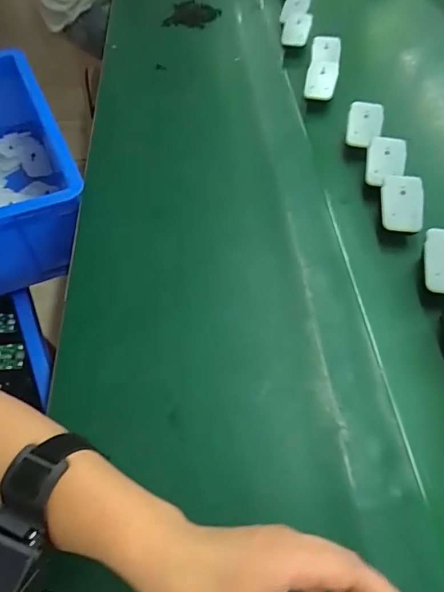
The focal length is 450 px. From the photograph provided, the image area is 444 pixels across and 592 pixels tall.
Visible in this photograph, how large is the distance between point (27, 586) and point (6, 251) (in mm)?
410

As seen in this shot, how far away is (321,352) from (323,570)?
0.196 m

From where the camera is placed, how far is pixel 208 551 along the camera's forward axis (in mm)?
248

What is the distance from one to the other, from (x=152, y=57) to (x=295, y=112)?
24.2 cm

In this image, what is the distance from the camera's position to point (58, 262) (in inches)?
24.12

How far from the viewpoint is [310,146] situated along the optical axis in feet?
2.213

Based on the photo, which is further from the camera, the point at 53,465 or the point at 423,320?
the point at 423,320

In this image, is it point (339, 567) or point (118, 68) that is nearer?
point (339, 567)

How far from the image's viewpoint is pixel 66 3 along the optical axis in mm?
1062

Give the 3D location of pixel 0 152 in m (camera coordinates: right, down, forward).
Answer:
(-0.368, -0.239, 0.740)

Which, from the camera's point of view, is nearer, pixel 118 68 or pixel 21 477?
pixel 21 477

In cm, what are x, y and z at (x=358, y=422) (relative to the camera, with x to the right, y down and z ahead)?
(11.4, 10.5, 37.0)

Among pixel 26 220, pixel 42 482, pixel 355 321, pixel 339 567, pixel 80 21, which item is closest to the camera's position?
pixel 339 567

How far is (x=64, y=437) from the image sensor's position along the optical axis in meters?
0.305

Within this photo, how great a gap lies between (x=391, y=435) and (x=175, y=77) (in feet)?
2.125

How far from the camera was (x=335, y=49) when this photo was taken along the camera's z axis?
0.628 m

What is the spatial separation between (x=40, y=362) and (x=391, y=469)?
0.442 metres

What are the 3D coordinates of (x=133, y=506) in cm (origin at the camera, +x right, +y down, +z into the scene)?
(-5.4, 12.7, 26.9)

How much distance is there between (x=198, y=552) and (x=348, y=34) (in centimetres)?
91.9

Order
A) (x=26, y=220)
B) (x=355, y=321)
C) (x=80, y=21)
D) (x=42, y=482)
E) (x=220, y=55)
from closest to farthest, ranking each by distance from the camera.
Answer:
(x=42, y=482) < (x=355, y=321) < (x=26, y=220) < (x=220, y=55) < (x=80, y=21)

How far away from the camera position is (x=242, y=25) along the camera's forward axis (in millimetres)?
715

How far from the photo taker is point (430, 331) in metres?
0.430

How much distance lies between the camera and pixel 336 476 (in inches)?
13.81
